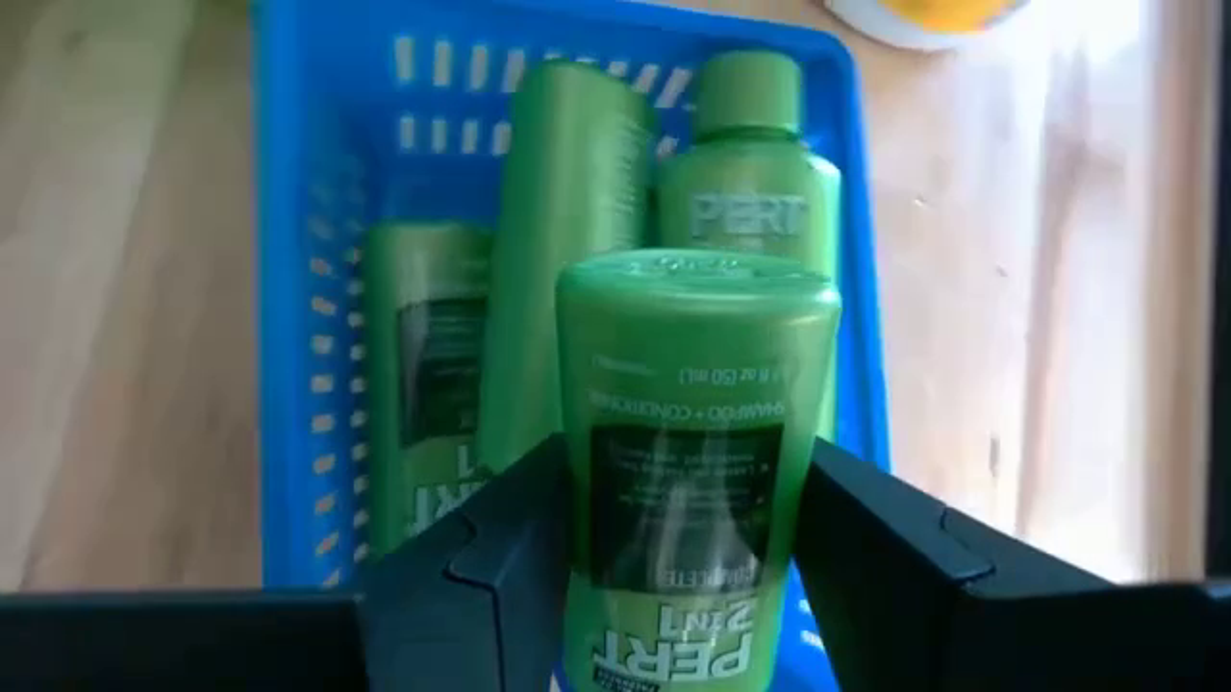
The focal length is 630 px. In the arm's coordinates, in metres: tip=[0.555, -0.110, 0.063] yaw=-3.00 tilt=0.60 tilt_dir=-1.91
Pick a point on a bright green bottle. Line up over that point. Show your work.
Bright green bottle: pixel (699, 327)
Going straight down, the gripper lands at: (687, 451)
Gap right in the image ≈ -0.014 m
Gap up in the image ≈ 0.015 m
Image right, in the arm's axes = (cos(yaw), sin(yaw)) = (cos(-3.00), sin(-3.00)) = (-0.990, -0.141)
Image up, in the arm's axes = (-sin(yaw), cos(yaw)) = (0.141, -0.990)
Move = gap right · image right + gap up · image up = -0.014 · (-0.990, -0.141) + 0.015 · (0.141, -0.990) = (0.016, -0.013) m
Target = tip + move = (0.555, -0.110) + (0.016, -0.013) = (0.571, -0.123) m
Length of the move = √(0.016² + (-0.013)²) = 0.021 m
Lined up before the move (within 0.02 m)? 0.021 ≥ 0.02, so no
